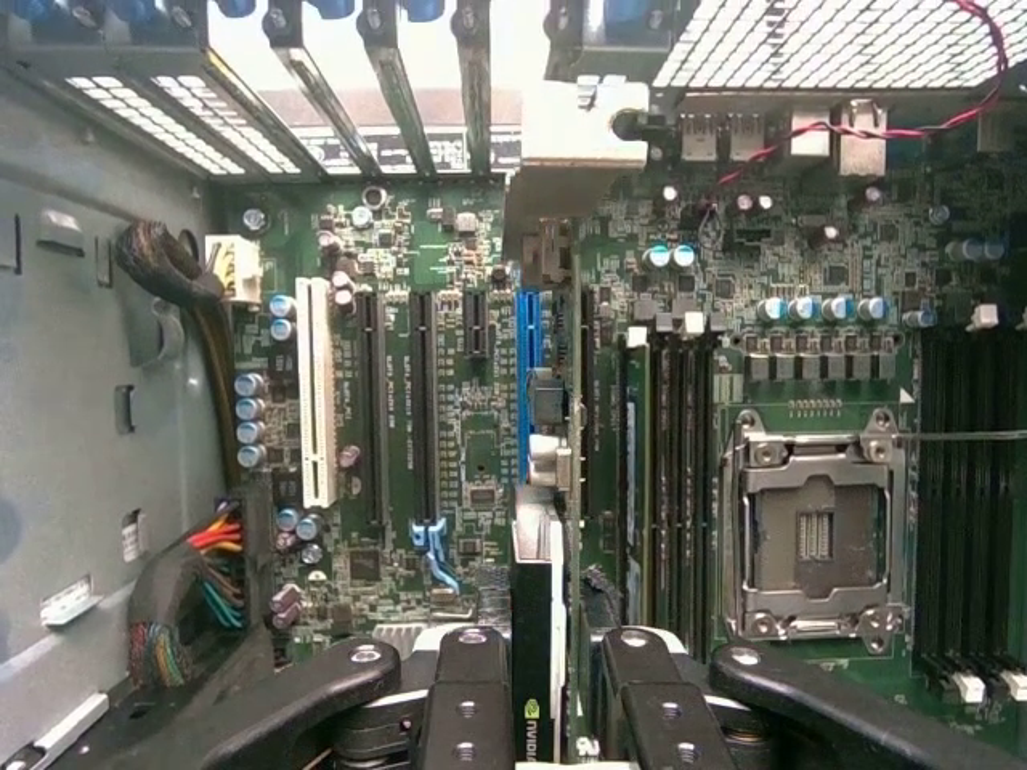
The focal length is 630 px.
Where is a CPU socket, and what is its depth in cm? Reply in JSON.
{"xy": [811, 501], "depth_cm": 25.3}
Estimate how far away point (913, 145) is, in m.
0.244
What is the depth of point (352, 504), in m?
0.250
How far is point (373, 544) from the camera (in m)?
0.251
